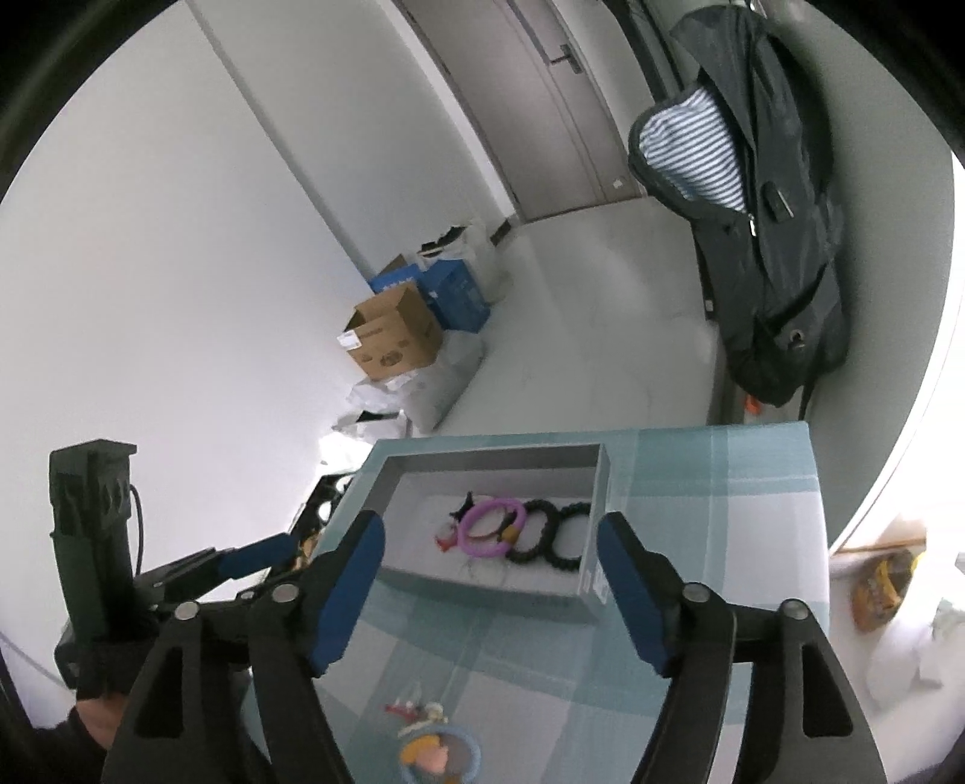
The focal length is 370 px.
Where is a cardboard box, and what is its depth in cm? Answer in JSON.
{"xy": [393, 333], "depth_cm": 107.2}
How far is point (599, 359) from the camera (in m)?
1.03
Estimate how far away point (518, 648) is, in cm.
20.6
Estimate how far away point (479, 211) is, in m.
2.01
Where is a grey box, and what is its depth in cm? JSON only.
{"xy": [414, 494], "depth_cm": 32.3}
